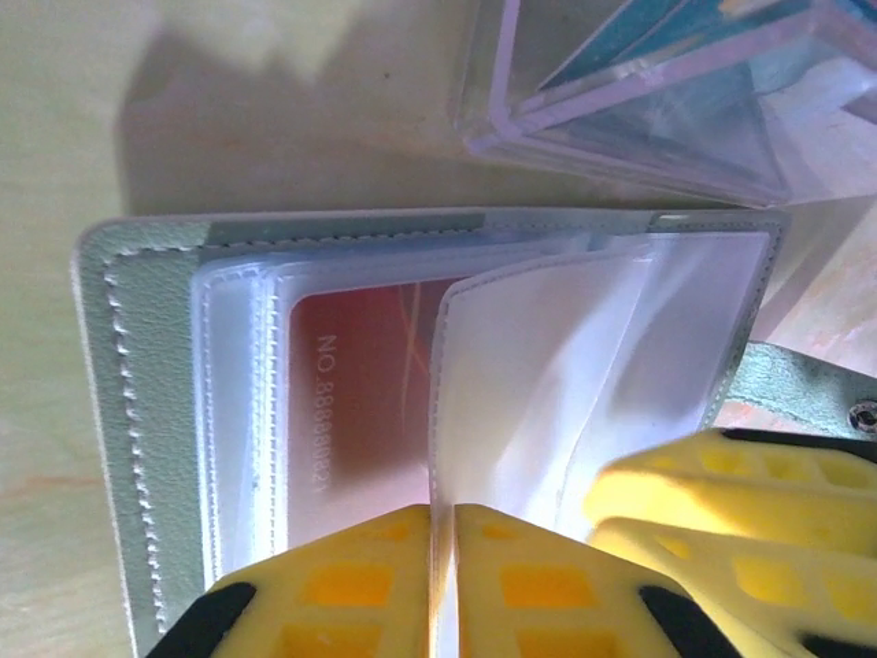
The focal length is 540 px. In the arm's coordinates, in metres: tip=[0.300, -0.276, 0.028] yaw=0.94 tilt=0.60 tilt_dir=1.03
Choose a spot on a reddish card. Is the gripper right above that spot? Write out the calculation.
Reddish card: pixel (356, 398)
Spot straight below the gripper: (433, 485)
Error right in the picture ≈ -0.013 m
Error up in the picture ≈ 0.023 m
Picture right, in the arm's axes = (cos(yaw), sin(yaw)) = (cos(0.94), sin(0.94)) = (0.590, 0.808)
Picture up, in the arm's axes = (-sin(yaw), cos(yaw)) = (-0.808, 0.590)
Move = error right · picture right + error up · picture up = -0.013 · (0.590, 0.808) + 0.023 · (-0.808, 0.590) = (-0.026, 0.003) m
New position = tip + move = (0.300, -0.276) + (-0.026, 0.003) = (0.274, -0.273) m
Length of the move = √((-0.026)² + 0.003²) = 0.026 m
Lined up (within 0.02 m)? 0.026 ≥ 0.02, so no
